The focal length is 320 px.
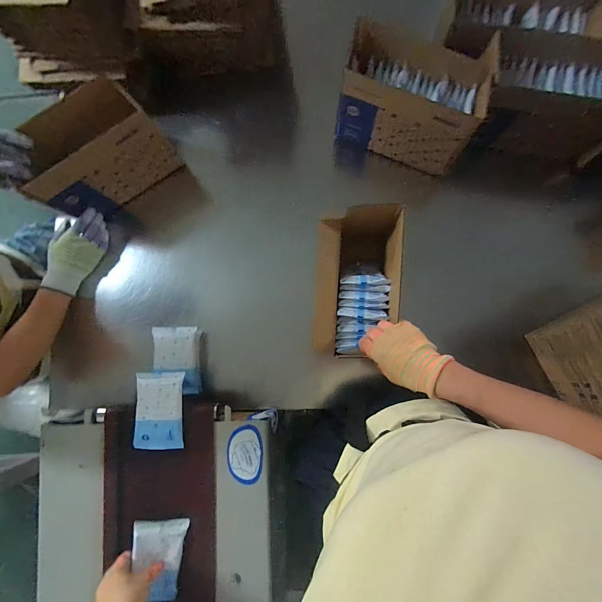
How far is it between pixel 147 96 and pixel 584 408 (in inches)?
39.89

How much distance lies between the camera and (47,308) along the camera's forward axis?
0.646 metres

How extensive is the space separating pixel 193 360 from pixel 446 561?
0.550 metres

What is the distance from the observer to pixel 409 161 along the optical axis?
65.9 cm

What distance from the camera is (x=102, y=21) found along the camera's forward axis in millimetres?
577

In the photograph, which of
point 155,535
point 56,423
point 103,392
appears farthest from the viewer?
point 103,392

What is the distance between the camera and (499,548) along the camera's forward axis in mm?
155

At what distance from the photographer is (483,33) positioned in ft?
1.701

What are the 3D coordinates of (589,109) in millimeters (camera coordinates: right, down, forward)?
(496, -327, 549)

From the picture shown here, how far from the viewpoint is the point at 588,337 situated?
1.616 feet

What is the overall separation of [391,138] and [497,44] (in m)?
0.195

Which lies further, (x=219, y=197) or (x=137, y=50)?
(x=219, y=197)

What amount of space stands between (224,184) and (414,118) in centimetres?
43.7

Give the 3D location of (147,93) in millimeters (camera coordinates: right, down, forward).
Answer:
(-300, -402, 656)

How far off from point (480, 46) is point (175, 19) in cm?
52.0

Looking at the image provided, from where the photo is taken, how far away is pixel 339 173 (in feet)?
2.478

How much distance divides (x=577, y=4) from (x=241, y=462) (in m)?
0.951

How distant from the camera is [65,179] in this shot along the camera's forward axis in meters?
0.580

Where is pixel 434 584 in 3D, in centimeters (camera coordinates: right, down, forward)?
(7.0, 14.9, 15.5)

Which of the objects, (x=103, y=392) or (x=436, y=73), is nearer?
(x=436, y=73)

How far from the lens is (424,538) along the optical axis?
6.94 inches

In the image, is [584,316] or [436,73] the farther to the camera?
[436,73]

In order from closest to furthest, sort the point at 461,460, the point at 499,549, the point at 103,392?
the point at 499,549 → the point at 461,460 → the point at 103,392
